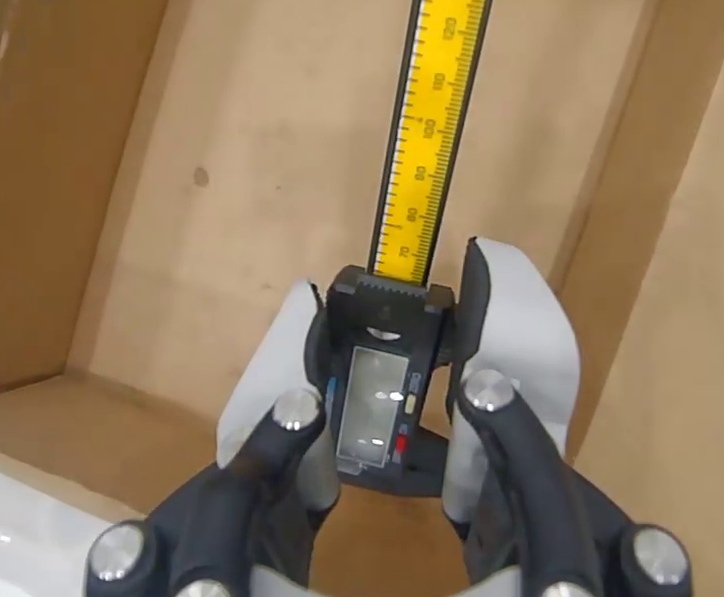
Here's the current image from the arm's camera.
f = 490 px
Query: From this vantage point, how far off is point 400,201?
(a) 20.2 cm (b) 10.9 cm
Result: (b) 10.9 cm
Query: From this vantage point, how far off is the digital caliper at 446,39?
(a) 16.4 cm (b) 9.5 cm
Result: (b) 9.5 cm
Query: From this vantage point, how far off is point 498,156?
(a) 9.7 cm (b) 19.6 cm (c) 4.9 cm
Result: (b) 19.6 cm
Query: From this vantage point, how far off is point 599,461?
(a) 13.5 cm (b) 6.2 cm
Result: (a) 13.5 cm
Query: From this vantage point, how far off is point 103,372?
(a) 23.1 cm (b) 38.2 cm
Result: (a) 23.1 cm
Query: From this vantage point, how far off is point 78,465?
(a) 10.9 cm (b) 17.2 cm
Result: (b) 17.2 cm
Query: distance from the digital caliper at 446,39 to point 78,465?
(a) 9.2 cm (b) 4.8 cm (c) 17.6 cm
Result: (c) 17.6 cm
